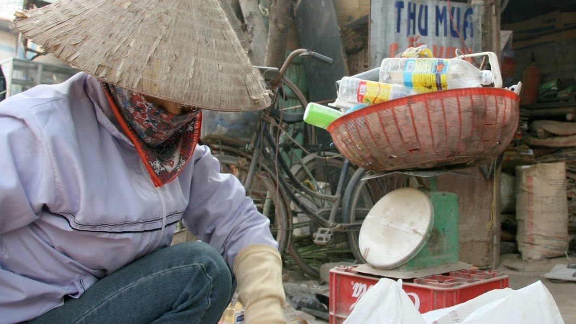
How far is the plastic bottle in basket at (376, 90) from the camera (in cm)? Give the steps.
Edge pixels: (337, 92), (415, 92)
Actual size ~ 32.4 cm
Size in the image = 415 - 337 = 78 px
Focal length ~ 570 px
Distance from the camera = focal length * actual size / size in the image = 570 * 32.4 / 78 = 236.8 cm
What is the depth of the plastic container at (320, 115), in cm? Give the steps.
Edge pixels: (307, 103), (342, 115)
Actual size ~ 17.5 cm
Size in the image = sqrt((342 - 307)**2 + (115 - 103)**2) = 37 px
Distance from the camera = focal length * actual size / size in the image = 570 * 17.5 / 37 = 269.6 cm
